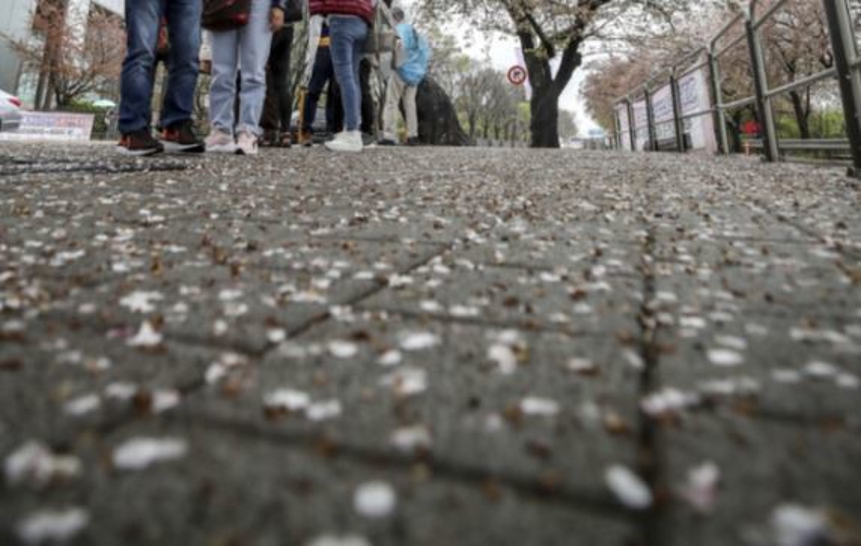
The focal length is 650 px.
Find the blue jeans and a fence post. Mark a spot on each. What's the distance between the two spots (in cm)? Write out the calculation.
Blue jeans: at (348, 63), depth ≈ 445.0 cm
Fence post: at (762, 92), depth ≈ 433.8 cm
Offset across the image ≈ 277.8 cm
Depth offset = 445.0 - 433.8 = 11.2 cm
Total distance = √(offset across the image² + depth offset²) = √(277.8² + 11.2²) = 278.0 cm
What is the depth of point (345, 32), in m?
4.393
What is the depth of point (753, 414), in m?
1.421
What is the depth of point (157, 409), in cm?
143.3
